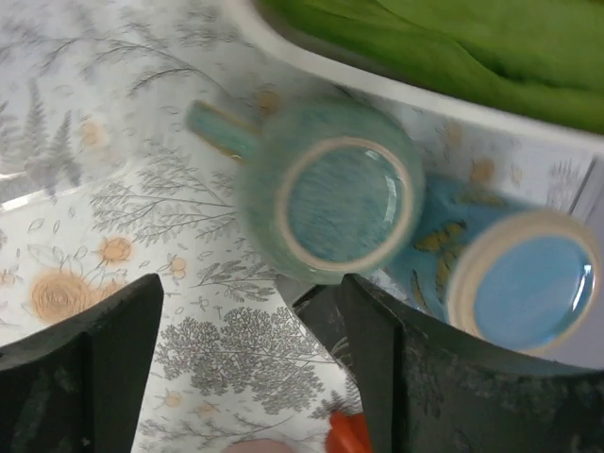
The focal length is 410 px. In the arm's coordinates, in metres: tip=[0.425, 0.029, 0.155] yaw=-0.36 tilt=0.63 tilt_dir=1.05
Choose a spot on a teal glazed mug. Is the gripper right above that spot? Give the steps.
Teal glazed mug: at (327, 188)
Going straight down, the gripper lands at: (228, 205)
Offset right in the image ~ 0.047 m
Offset up in the image ~ 0.024 m
Image right, in the arm's axes = (cos(yaw), sin(yaw)) = (cos(-0.36), sin(-0.36)) = (0.936, -0.352)
Image up, in the arm's axes = (-sin(yaw), cos(yaw)) = (0.352, 0.936)
Move = offset right * image right + offset up * image up = 0.047 * (0.936, -0.352) + 0.024 * (0.352, 0.936) = (0.052, 0.006) m
New position = tip + move = (0.425, 0.029) + (0.052, 0.006) = (0.477, 0.035) m
Length of the move = sqrt(0.052**2 + 0.006**2) = 0.052 m
Lined up (within 0.02 m)? 0.052 >= 0.02, so no
